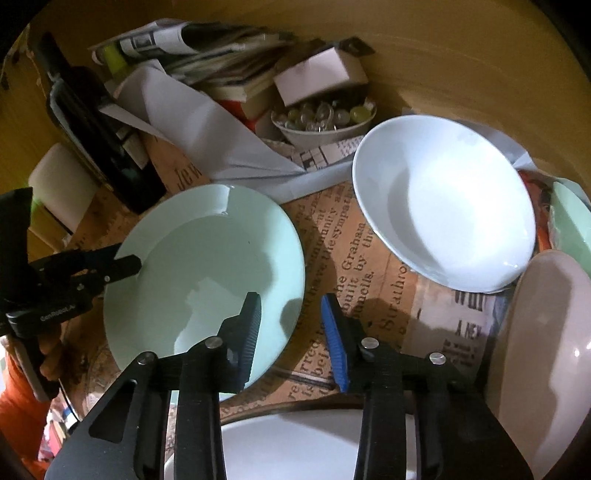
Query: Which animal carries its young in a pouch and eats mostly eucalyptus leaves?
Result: The koala carries its young in a pouch and eats mostly eucalyptus leaves.
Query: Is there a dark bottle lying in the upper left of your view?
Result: Yes, a dark bottle is lying in the upper left.
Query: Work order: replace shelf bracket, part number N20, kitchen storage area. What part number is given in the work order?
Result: N20
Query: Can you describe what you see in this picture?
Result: Black gripper fingers reach toward a pale green plate and a white bowl on a surface covered with printed paper, with a dark bottle, a stack of papers and other dishes around them.
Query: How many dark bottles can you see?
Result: One bottle.
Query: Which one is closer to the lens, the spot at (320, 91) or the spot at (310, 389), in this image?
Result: the spot at (310, 389)
